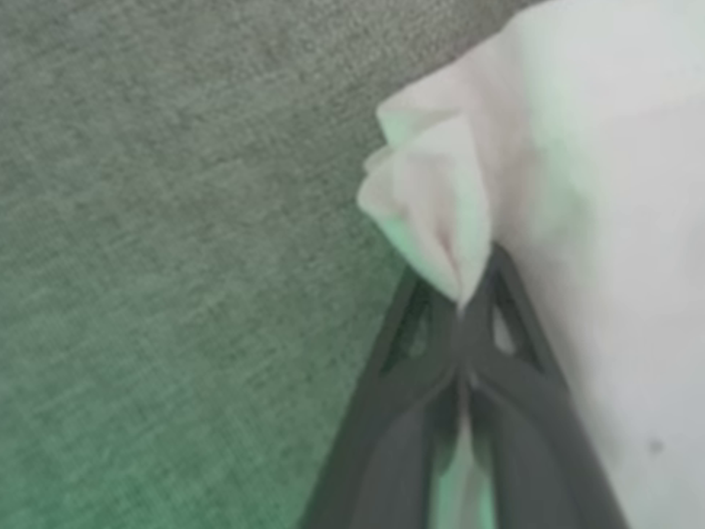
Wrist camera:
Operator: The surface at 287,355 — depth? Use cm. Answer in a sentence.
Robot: From where the picture was taken, the surface at 287,355 is about 10.5 centimetres away.
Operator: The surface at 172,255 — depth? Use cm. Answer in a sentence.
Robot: From where the picture was taken, the surface at 172,255 is about 10.3 centimetres away.
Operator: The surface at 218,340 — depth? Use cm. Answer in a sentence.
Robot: From where the picture was taken, the surface at 218,340 is about 10.4 centimetres away.
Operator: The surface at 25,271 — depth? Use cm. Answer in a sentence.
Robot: From where the picture was taken, the surface at 25,271 is about 10.3 centimetres away.
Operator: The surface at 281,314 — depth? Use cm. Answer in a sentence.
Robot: From where the picture was taken, the surface at 281,314 is about 10.4 centimetres away.
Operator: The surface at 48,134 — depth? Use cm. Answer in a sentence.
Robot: From where the picture was taken, the surface at 48,134 is about 10.1 centimetres away.
